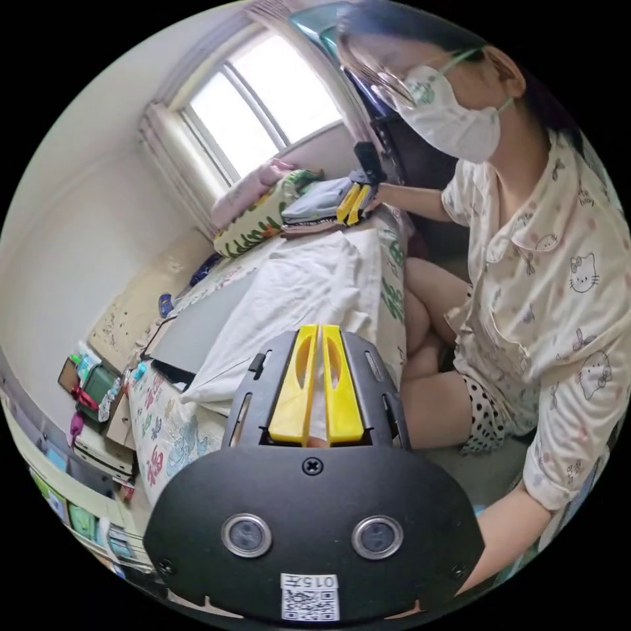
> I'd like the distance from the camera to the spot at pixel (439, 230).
130.7cm.
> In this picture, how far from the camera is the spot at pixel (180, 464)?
39.3cm.
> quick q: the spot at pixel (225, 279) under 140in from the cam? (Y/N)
Y.
